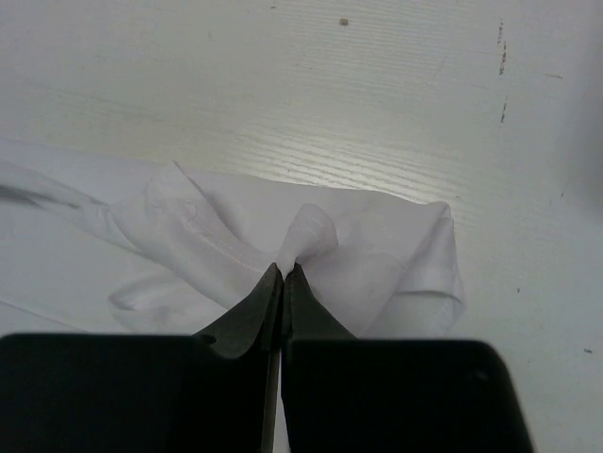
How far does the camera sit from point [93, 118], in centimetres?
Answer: Approximately 29.2 centimetres
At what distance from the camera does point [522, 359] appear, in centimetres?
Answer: Approximately 22.4 centimetres
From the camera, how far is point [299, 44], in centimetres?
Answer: Approximately 26.5 centimetres
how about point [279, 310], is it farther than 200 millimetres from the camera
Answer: No
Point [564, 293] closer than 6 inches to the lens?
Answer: No
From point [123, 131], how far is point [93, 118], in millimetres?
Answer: Approximately 31 millimetres
